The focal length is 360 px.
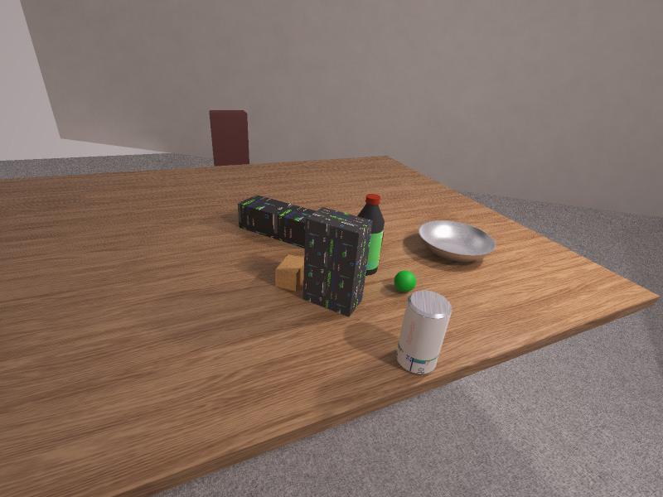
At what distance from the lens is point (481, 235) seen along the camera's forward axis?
958mm

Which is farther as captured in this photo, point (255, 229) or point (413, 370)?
point (255, 229)

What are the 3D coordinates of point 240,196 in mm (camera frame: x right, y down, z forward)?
(-292, -166, 1170)

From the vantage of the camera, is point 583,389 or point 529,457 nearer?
point 529,457

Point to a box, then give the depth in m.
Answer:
(290, 272), 0.731 m

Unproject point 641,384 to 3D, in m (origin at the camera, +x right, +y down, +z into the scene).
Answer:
(1.539, 0.676, 1.807)

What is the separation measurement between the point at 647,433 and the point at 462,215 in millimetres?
1371

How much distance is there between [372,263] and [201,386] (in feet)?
1.398

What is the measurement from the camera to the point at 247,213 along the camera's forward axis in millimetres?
945

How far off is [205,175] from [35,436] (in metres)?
1.011

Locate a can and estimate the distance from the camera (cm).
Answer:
(423, 331), 53.4 cm

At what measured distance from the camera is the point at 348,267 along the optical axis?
2.105 ft

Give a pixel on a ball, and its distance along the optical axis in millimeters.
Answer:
(404, 281), 746 millimeters

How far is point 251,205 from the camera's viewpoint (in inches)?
37.15

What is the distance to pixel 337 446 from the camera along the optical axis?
1.427 meters

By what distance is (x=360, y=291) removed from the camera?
28.00 inches

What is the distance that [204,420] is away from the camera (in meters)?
0.487

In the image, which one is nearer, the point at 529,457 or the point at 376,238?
the point at 376,238

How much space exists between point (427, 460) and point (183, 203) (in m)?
1.288

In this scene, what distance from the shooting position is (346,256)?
63.3cm

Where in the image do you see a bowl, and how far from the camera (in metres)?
(456, 240), 0.985 metres
